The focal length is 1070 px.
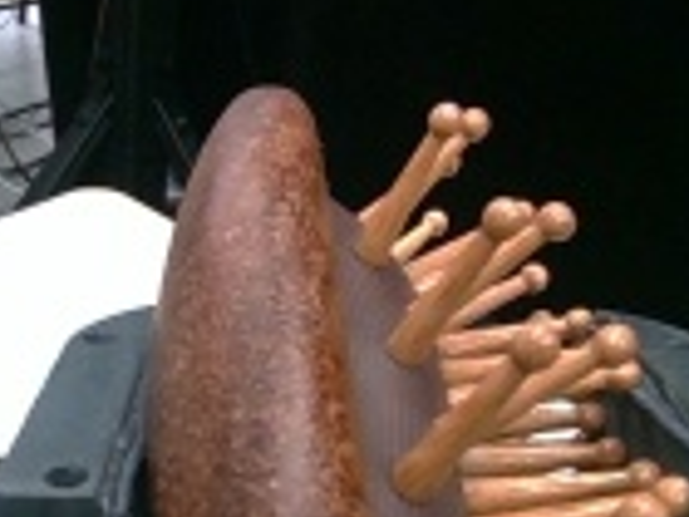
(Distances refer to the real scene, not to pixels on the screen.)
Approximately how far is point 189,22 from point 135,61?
0.357 ft

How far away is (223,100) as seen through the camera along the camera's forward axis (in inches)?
63.85

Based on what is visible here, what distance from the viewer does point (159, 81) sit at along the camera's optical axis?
1.50m

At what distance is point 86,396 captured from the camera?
0.285 ft

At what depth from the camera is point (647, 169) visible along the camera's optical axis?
4.218 feet

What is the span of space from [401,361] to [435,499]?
1.3cm

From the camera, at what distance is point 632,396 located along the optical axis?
92 mm

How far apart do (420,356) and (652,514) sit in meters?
0.02

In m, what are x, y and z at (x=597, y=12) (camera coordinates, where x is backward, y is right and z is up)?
(-1.264, 0.286, 0.279)

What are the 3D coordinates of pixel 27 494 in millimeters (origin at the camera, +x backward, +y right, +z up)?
(-72, -22, -17)

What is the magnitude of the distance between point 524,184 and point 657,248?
19.1 centimetres

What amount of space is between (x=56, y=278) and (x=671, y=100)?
0.87 metres

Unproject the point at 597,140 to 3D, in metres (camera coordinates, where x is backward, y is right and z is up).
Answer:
(-1.314, 0.300, 0.139)

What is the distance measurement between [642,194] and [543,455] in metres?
1.25

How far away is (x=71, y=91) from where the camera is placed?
58.71 inches

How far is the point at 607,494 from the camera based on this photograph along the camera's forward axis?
0.295 ft

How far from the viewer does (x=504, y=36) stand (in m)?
1.35

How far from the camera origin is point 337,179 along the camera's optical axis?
1614mm
